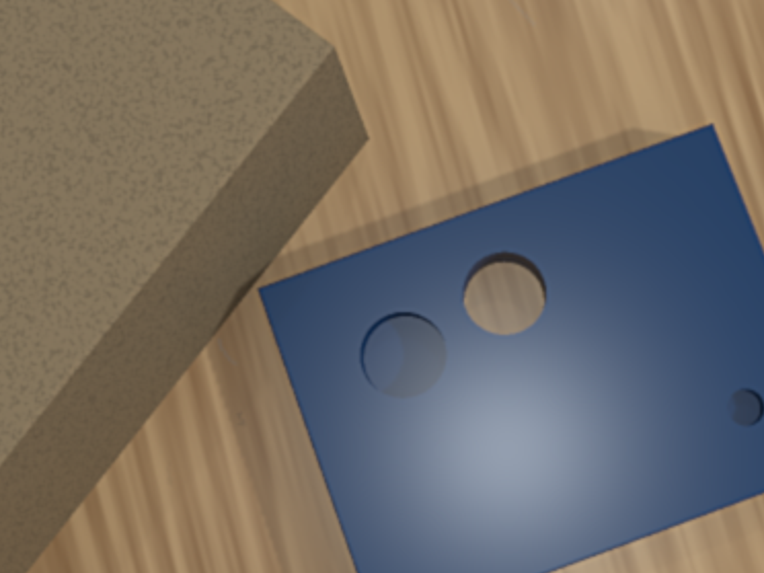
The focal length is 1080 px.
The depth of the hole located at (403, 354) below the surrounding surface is 0.7 cm.
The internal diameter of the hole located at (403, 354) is 2.1 cm.
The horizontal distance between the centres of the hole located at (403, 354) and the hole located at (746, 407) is 8.2 cm.
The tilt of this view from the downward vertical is 11 degrees.
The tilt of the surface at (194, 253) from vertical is 0 degrees.
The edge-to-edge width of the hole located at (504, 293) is 2.0 cm.
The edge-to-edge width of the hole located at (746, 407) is 0.9 cm.
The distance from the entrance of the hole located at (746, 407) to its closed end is 0.4 cm.
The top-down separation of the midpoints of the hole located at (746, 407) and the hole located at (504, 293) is 6.3 cm.
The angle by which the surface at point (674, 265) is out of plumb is 90 degrees.
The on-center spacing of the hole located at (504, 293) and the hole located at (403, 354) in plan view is 2.8 cm.
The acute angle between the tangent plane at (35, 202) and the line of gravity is 90 degrees.
